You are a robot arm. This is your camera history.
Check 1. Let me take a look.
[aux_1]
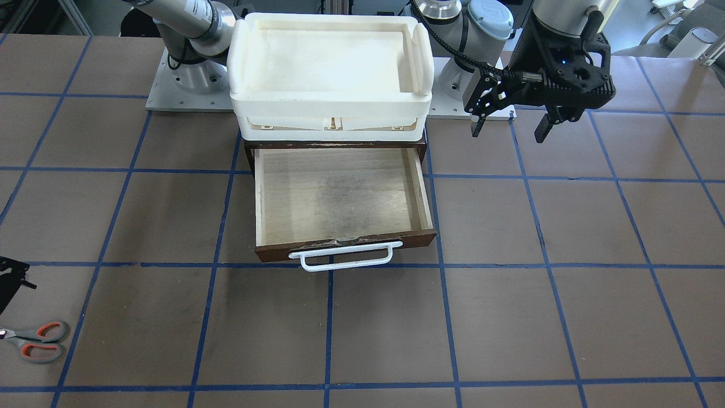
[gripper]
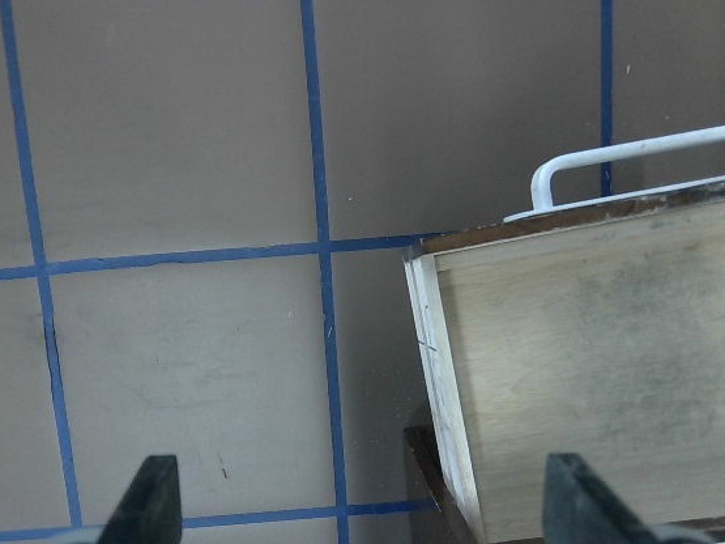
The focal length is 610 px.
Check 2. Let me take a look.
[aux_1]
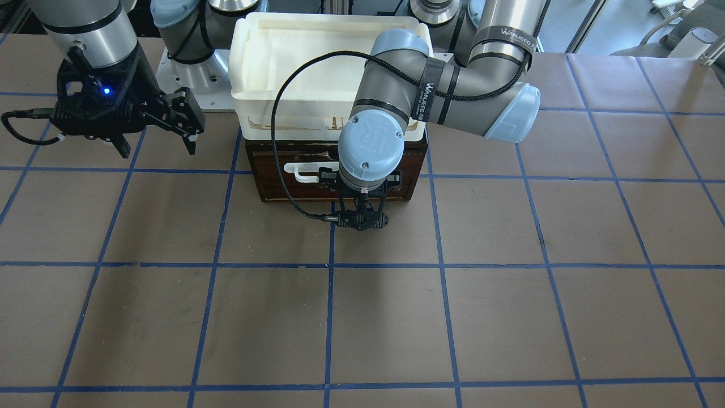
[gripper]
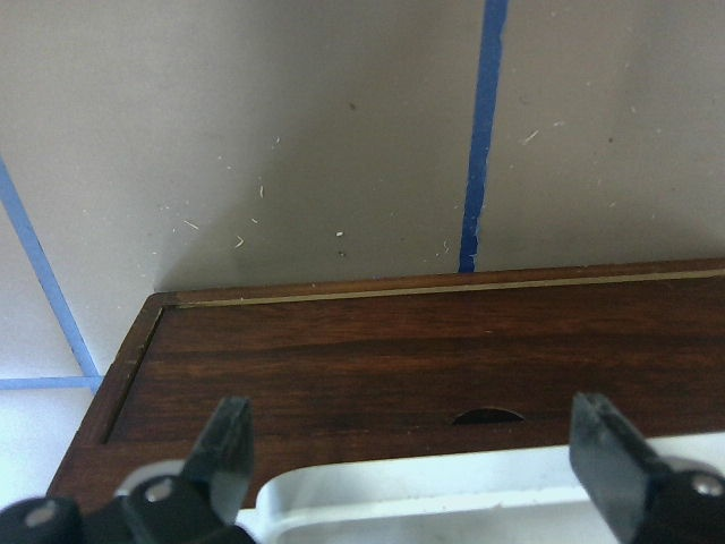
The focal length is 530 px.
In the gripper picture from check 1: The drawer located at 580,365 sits 0.300 m from the gripper's fingertips.
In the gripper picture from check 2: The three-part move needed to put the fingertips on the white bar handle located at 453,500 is 0.019 m to the right, 0.058 m down and 0.035 m forward.
